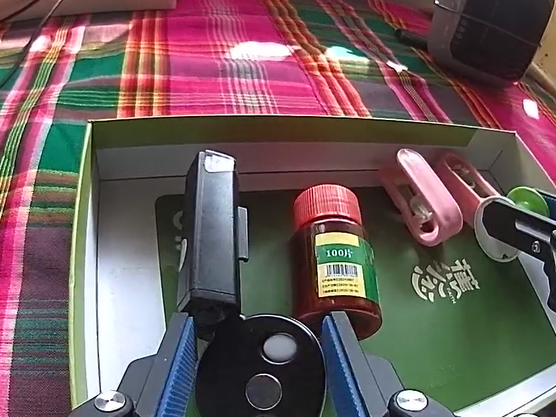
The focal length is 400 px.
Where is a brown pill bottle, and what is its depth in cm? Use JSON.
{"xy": [335, 275], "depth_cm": 12.8}
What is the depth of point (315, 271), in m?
0.132
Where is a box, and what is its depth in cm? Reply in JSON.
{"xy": [488, 352], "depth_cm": 15.3}
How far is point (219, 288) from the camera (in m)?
0.125
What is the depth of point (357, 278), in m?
0.129
